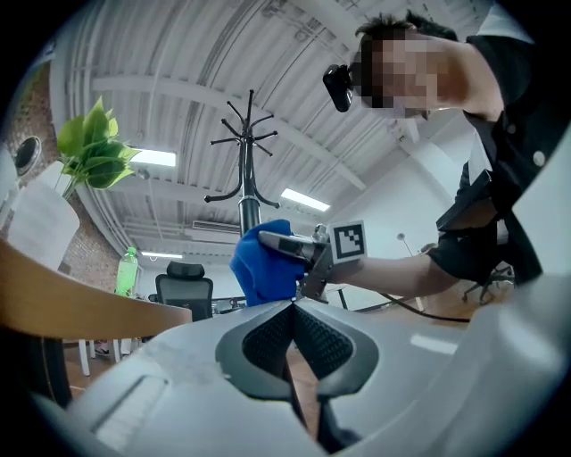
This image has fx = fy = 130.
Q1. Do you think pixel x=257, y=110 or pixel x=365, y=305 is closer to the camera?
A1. Pixel x=257, y=110.

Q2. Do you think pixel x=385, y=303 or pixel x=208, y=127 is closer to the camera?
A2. Pixel x=208, y=127.

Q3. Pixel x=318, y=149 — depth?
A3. ~1.87 m.

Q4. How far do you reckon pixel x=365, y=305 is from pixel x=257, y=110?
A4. ~3.77 m.

